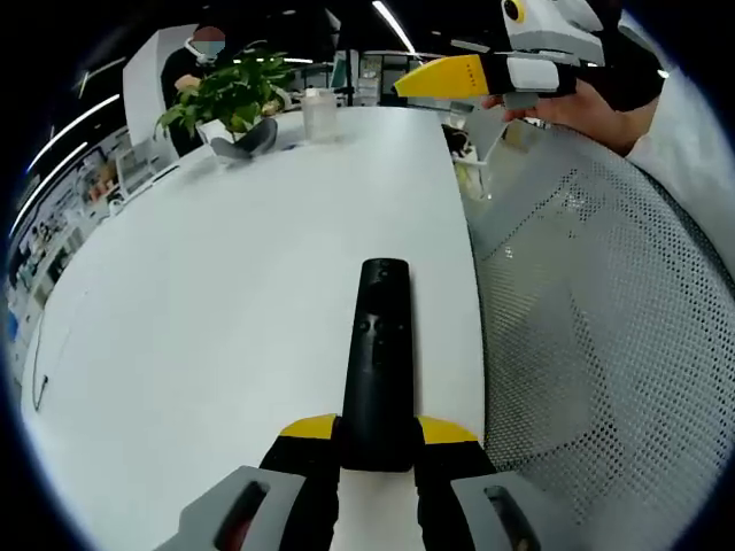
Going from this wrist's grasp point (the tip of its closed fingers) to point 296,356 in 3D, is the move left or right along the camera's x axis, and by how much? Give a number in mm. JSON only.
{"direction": "left", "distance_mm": 53}

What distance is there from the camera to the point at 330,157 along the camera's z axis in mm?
403

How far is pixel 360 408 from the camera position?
10.9 cm

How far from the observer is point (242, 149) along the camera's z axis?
389 mm

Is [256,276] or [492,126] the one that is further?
[492,126]

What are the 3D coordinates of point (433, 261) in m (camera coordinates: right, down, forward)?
(0.048, -0.031, 0.213)

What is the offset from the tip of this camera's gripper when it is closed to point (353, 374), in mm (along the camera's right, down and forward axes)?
(-12, -8, 1)

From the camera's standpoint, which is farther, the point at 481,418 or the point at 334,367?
the point at 334,367

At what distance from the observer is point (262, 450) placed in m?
0.11

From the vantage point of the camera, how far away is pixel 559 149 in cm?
13.8

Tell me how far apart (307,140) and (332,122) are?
85 millimetres

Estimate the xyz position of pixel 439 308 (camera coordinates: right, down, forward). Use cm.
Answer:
(4.5, 1.0, 18.0)

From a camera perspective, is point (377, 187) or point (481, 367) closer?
point (481, 367)

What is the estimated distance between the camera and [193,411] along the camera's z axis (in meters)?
0.12

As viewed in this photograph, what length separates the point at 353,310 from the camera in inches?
7.04

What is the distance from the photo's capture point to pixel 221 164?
451 millimetres

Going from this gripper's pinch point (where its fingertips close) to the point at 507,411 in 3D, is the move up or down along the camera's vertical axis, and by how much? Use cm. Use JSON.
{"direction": "down", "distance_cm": 3.1}

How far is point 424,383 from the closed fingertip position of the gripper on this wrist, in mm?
35

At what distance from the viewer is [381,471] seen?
88mm

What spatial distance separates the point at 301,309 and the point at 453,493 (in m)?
0.16

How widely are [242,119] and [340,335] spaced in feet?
1.96

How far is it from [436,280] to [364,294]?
0.07 meters

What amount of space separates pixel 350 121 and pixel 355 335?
2.808 feet

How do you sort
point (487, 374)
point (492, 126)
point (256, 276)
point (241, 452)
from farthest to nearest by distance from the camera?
point (492, 126)
point (256, 276)
point (487, 374)
point (241, 452)

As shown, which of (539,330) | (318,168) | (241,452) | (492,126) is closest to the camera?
(241,452)

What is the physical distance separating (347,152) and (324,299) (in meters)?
0.38

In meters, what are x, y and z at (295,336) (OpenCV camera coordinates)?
(-0.059, 0.029, 0.163)
